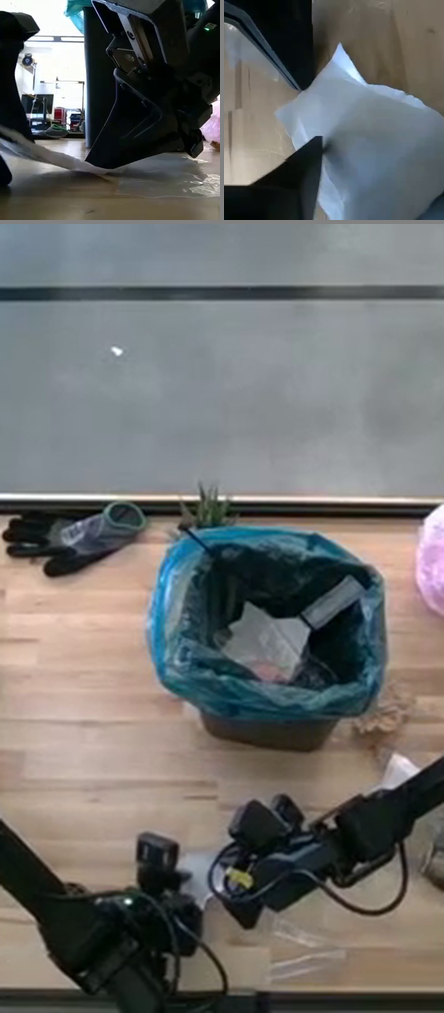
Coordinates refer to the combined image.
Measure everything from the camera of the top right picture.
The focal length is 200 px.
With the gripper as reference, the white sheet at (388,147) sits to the right.
